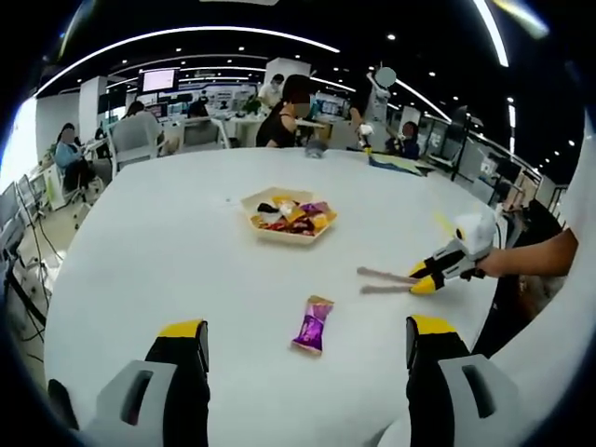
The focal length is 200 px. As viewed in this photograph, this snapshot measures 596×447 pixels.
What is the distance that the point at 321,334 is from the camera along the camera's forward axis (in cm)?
23.1

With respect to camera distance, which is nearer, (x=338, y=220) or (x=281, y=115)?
(x=338, y=220)

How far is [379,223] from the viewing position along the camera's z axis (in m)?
0.51

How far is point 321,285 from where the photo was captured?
0.31 m

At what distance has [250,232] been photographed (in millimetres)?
394

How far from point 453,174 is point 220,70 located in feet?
20.75

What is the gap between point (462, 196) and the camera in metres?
1.06

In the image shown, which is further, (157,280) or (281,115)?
(281,115)

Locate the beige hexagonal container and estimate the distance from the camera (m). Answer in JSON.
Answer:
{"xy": [256, 197], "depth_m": 0.465}

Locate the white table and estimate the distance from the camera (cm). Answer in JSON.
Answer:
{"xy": [140, 242], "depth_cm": 30.5}

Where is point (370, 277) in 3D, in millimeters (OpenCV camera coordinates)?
(121, 89, 336)

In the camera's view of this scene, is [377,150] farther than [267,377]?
Yes

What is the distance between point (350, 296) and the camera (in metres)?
0.30

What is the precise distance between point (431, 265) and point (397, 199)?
1.354 feet

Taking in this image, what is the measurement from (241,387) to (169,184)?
609 mm

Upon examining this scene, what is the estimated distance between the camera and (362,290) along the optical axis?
0.31 meters

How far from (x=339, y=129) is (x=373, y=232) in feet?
14.59

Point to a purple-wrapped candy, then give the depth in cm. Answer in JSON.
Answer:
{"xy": [314, 324], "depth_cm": 23.5}

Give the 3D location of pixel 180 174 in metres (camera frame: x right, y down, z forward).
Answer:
(-0.448, -0.197, 0.597)

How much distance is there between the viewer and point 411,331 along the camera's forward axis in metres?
0.09
